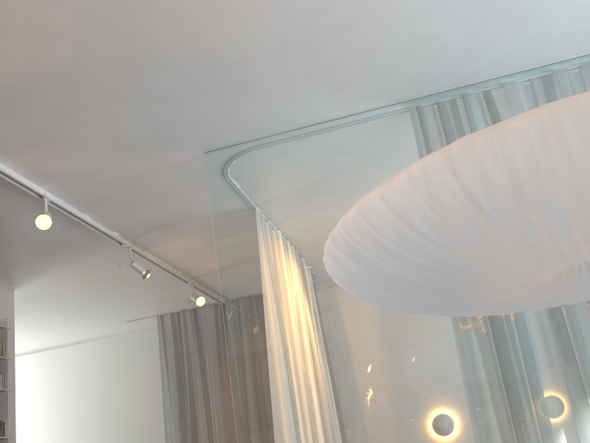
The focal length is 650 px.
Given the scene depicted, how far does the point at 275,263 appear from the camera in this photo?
10.8 ft

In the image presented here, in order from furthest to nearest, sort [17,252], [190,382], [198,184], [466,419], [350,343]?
[190,382] → [17,252] → [198,184] → [350,343] → [466,419]

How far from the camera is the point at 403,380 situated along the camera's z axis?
294 cm

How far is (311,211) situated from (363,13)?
1027mm

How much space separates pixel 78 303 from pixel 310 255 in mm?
3342

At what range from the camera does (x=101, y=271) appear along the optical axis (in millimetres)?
5147

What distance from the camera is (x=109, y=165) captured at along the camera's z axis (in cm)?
359

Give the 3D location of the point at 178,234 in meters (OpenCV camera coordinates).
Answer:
(-0.83, 0.10, 4.66)

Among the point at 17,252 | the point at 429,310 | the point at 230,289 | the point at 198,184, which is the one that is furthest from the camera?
the point at 17,252

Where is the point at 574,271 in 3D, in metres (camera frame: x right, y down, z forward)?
(0.82, 0.15, 1.89)

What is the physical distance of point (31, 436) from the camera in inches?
271

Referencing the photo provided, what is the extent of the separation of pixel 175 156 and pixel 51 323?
3499 millimetres

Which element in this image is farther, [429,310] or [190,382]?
[190,382]

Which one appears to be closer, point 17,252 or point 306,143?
point 306,143

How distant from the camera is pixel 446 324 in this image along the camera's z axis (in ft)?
9.76

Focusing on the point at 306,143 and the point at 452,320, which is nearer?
the point at 452,320

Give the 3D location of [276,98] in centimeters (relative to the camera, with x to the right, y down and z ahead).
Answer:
(-9, -60, 321)

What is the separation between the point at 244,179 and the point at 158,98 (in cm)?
66

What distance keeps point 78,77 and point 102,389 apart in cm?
482

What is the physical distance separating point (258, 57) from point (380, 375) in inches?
60.5

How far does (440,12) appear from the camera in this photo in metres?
2.78

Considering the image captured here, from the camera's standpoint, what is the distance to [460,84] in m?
3.32

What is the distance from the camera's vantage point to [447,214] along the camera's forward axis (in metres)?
1.40
